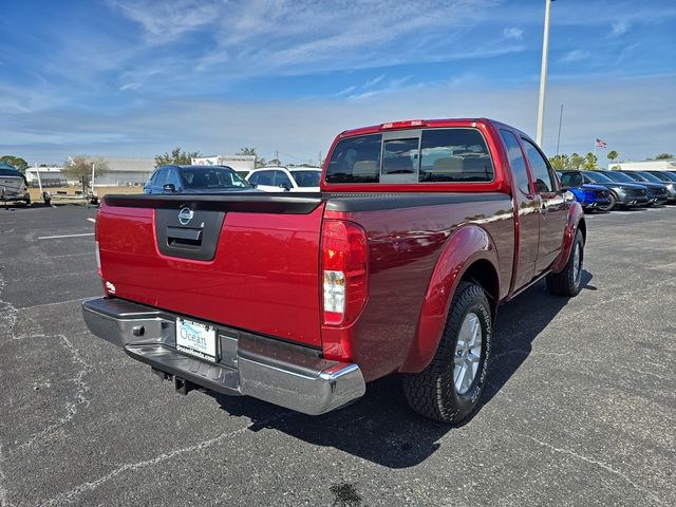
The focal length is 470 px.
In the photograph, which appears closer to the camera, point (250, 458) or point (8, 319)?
point (250, 458)

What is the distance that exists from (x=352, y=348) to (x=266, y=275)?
521 millimetres

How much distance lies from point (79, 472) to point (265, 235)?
1.61m

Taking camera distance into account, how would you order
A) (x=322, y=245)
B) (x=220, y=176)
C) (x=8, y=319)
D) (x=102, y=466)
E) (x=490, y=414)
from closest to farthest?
(x=322, y=245) → (x=102, y=466) → (x=490, y=414) → (x=8, y=319) → (x=220, y=176)

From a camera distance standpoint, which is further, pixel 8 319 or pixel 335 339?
pixel 8 319

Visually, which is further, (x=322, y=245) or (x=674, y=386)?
(x=674, y=386)

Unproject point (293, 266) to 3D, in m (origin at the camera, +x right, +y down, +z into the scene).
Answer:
(-0.20, 0.06, 2.08)

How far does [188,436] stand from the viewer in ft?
9.02

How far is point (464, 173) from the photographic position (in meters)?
3.92

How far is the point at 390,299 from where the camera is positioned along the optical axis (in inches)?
87.7

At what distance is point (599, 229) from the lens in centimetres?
1317

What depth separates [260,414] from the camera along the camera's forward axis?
3.04 meters

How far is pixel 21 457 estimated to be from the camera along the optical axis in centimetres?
256

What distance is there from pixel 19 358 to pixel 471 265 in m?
3.71

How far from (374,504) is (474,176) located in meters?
2.66

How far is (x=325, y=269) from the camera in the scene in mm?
2014

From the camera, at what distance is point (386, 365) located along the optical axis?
7.52ft

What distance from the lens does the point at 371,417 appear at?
2967 millimetres

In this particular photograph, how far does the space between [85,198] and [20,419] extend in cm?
2802

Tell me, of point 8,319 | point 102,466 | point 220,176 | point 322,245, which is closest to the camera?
point 322,245

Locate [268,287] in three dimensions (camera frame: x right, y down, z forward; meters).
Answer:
(-0.32, 0.16, 2.19)

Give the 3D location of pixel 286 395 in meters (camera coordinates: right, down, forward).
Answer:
(-0.23, 0.63, 2.06)

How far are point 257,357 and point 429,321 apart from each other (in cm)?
94
